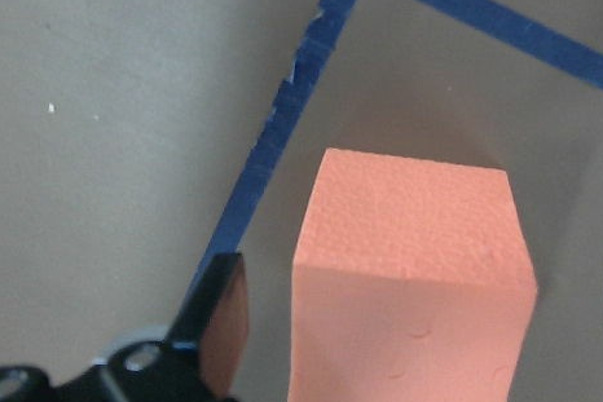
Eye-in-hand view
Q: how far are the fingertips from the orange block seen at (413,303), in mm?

~15mm

